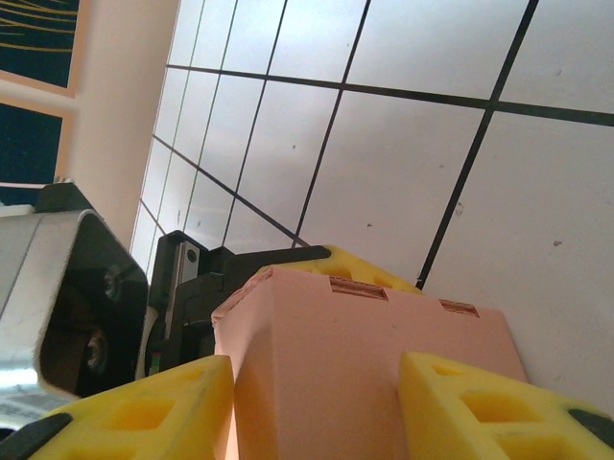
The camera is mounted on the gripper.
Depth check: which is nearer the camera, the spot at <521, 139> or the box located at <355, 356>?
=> the box located at <355, 356>
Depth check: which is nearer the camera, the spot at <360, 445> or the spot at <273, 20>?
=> the spot at <360, 445>
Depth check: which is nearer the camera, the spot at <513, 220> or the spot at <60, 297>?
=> the spot at <60, 297>
